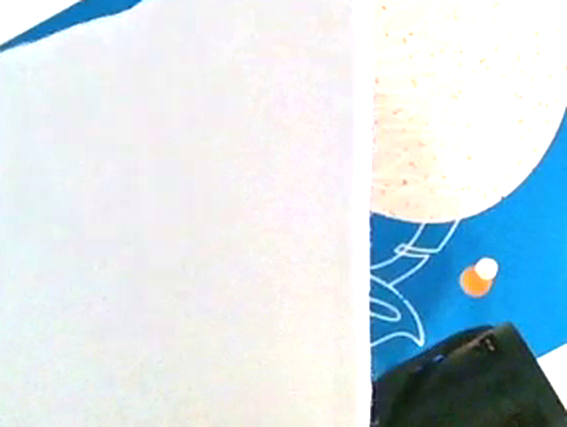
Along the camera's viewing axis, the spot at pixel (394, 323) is 25 inches out.
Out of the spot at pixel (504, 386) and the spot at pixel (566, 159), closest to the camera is the spot at pixel (504, 386).
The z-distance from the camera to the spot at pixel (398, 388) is 10 inches.
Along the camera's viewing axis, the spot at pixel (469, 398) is 9 inches out.
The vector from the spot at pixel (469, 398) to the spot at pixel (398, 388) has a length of 1 inch.
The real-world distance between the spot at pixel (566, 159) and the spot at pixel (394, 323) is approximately 7 inches.
